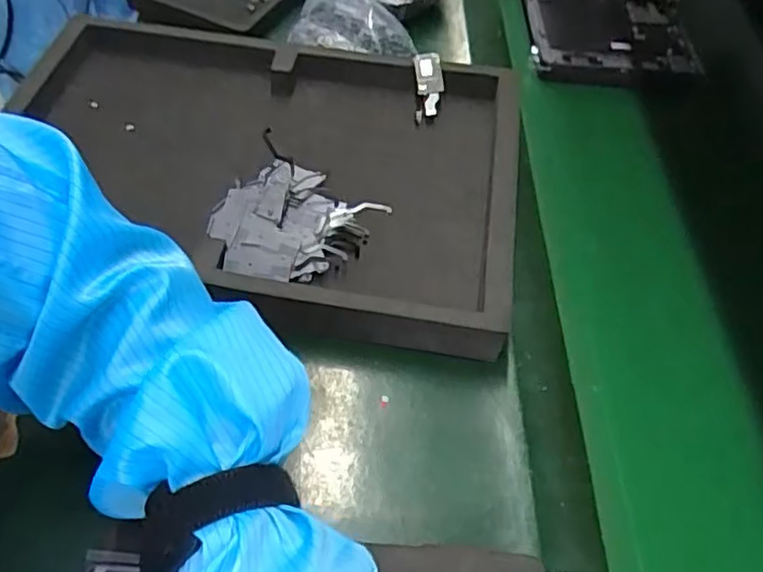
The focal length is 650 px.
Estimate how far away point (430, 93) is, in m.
0.574
